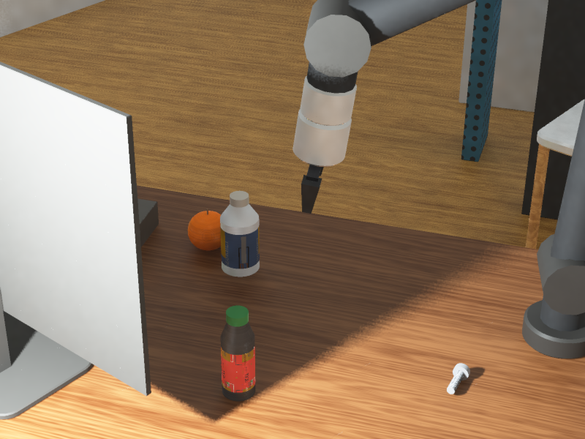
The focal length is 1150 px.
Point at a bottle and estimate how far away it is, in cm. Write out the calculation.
Pixel: (238, 355)
Opposite edges: (221, 353), (254, 353)
Size in pixels = 254 - 221 = 33 px
Real size ≈ 4.5 cm
Depth = focal length · real size / size in pixels = 1150 · 4.5 / 33 = 156.8 cm
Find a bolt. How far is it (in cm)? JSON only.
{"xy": [459, 376], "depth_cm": 158.7}
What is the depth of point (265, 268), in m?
1.849
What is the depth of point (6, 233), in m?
1.476
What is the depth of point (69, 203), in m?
1.352
